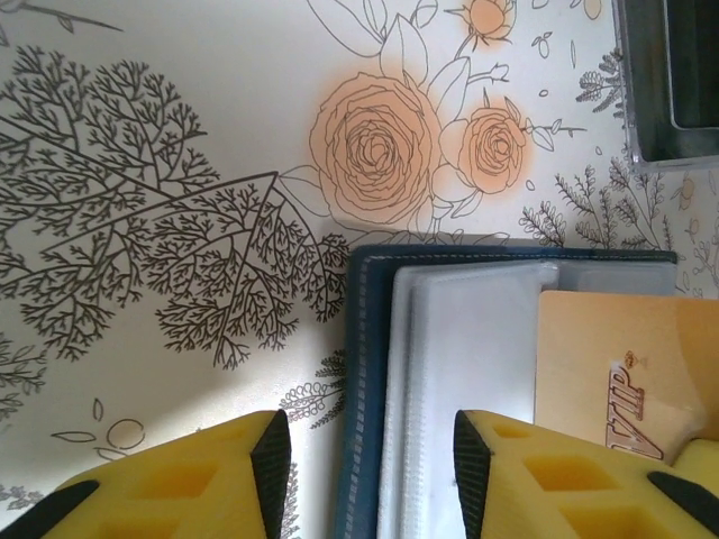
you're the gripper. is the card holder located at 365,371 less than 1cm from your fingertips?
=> No.
